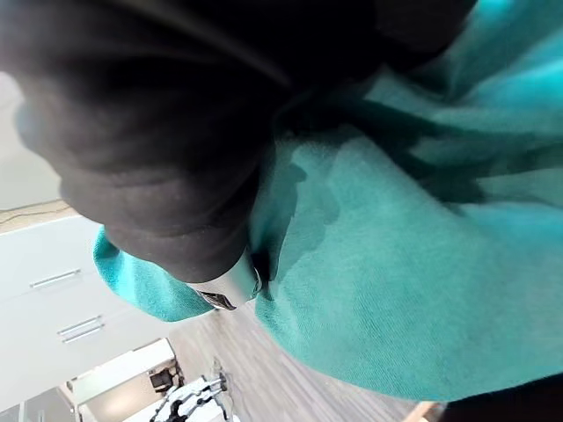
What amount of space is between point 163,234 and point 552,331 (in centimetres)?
12.0

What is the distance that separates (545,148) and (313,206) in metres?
0.074

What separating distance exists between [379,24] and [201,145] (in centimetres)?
5.5

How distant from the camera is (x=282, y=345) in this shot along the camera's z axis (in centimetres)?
11.3

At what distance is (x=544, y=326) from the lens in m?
0.082

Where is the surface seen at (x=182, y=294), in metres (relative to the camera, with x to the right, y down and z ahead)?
(-0.038, 0.030, 0.109)

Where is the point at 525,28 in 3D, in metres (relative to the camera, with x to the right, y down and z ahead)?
(0.075, -0.058, 0.076)

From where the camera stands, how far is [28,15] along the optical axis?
32mm

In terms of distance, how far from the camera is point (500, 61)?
80 millimetres

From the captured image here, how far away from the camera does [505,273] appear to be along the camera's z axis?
8.1cm

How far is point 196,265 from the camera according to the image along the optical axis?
7.0cm

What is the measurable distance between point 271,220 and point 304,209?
12 mm

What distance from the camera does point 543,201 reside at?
83 millimetres

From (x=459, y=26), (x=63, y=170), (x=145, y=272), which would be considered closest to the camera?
(x=63, y=170)

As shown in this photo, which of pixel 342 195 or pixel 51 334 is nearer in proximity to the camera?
pixel 342 195

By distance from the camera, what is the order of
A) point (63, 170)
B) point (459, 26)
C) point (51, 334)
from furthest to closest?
point (51, 334) > point (459, 26) > point (63, 170)

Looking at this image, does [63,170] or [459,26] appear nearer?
[63,170]

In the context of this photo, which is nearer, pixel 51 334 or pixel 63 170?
pixel 63 170

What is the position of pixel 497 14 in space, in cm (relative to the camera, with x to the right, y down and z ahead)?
(6.4, -6.0, 7.4)

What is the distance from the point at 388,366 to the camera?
0.299ft

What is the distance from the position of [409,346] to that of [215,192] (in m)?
0.080

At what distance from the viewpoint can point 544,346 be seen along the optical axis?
3.29 inches

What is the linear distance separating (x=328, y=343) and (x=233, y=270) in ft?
0.159
